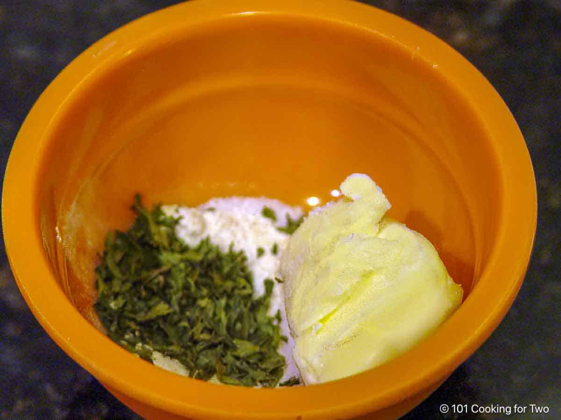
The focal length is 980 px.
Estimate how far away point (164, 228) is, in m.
0.234
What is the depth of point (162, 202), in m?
0.240
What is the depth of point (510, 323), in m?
0.233
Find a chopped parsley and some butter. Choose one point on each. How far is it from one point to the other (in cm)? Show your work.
Chopped parsley: pixel (188, 303), depth: about 22.5 cm
Butter: pixel (361, 286), depth: about 19.5 cm
Difference across the image: about 3.8 cm
Depth difference = 22.5 - 19.5 = 3.0 cm
Total distance = sqrt(difference across the image^2 + depth difference^2) = sqrt(3.8^2 + 3.0^2) = 4.8 cm
